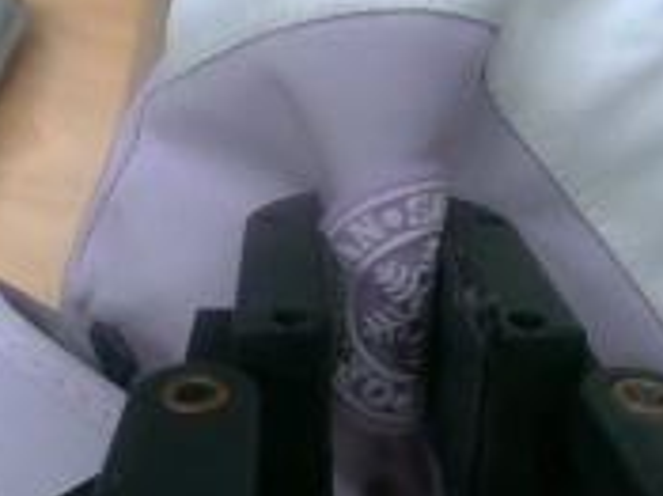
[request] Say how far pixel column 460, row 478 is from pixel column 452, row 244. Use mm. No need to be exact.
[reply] About 25 mm
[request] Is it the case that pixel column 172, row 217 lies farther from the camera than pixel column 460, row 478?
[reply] Yes
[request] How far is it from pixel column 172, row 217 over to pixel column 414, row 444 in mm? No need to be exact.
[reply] About 44 mm
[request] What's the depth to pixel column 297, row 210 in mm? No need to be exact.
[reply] About 97 mm
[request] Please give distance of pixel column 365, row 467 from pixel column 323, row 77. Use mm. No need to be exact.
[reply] About 45 mm
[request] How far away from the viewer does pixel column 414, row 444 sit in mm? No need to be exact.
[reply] About 97 mm
